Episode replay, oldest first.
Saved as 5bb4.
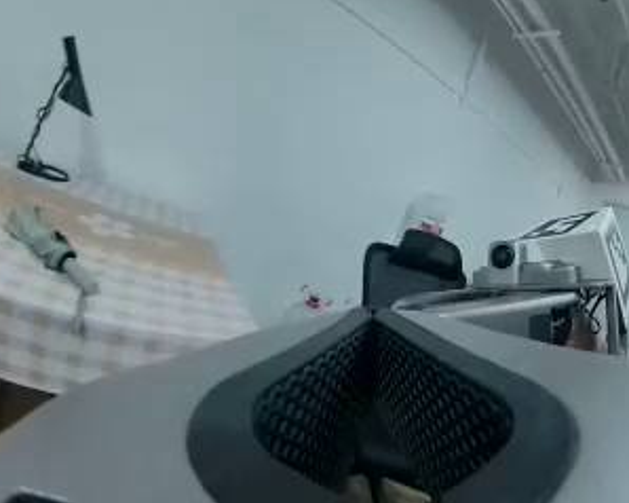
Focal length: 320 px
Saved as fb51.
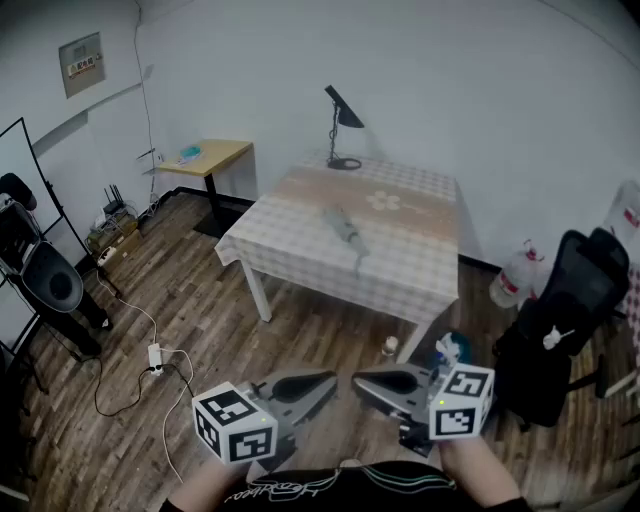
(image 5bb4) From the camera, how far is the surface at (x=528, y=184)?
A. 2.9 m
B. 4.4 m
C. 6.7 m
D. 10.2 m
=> A
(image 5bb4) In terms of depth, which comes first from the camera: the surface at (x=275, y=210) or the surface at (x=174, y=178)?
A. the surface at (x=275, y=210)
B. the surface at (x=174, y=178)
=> B
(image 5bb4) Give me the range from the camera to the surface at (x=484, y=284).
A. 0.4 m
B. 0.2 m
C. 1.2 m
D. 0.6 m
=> B
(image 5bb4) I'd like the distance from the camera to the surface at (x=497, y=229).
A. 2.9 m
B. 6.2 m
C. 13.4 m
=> A
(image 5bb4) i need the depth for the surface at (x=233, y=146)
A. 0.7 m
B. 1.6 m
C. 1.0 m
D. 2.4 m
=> B
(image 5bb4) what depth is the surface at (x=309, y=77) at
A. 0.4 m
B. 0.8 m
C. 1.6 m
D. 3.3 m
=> C
